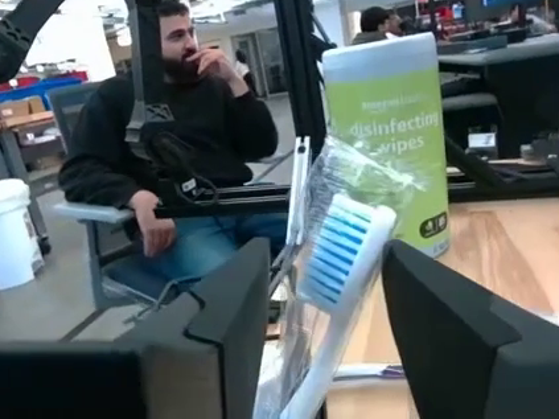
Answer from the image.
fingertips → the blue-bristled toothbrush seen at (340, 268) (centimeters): 0.5
